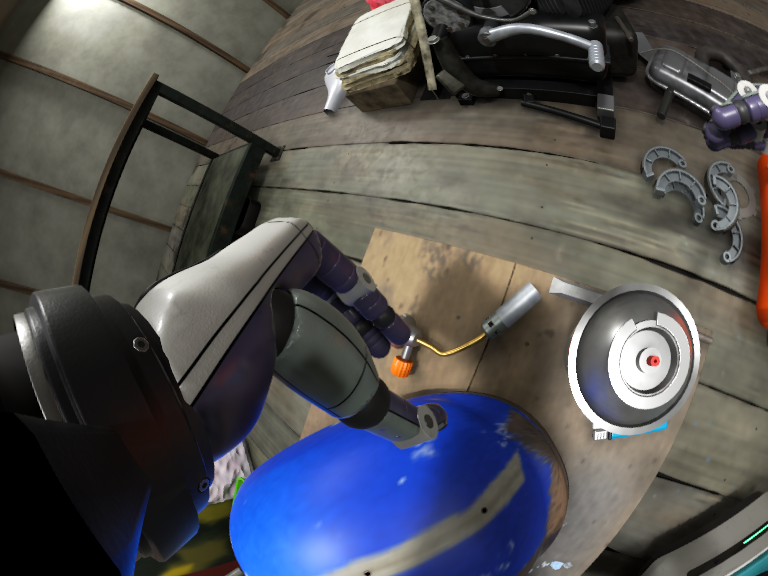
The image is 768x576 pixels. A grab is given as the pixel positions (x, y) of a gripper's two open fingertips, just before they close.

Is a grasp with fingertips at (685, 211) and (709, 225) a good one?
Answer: Yes

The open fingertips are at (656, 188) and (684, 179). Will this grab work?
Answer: No

